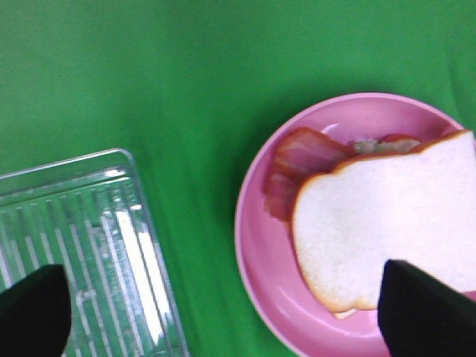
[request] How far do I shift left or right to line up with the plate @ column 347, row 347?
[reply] 96 mm right.
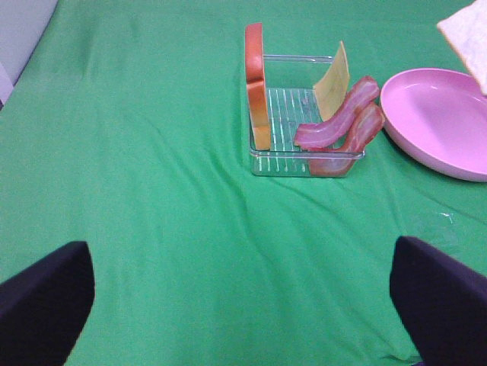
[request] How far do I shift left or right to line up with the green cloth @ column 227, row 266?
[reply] 12 mm left.
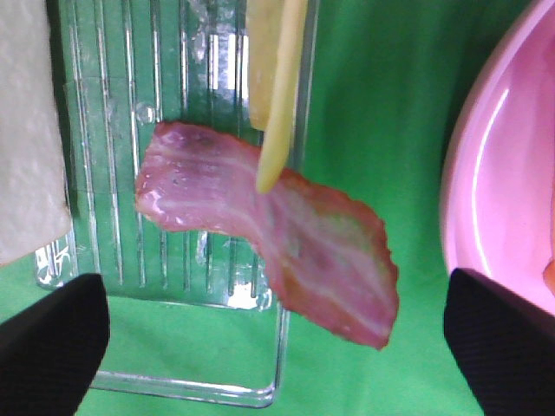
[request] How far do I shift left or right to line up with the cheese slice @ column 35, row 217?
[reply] 95 mm left.
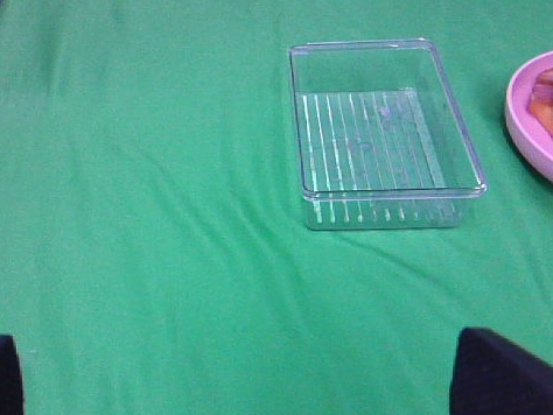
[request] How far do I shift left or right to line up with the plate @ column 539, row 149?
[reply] 247 mm right.
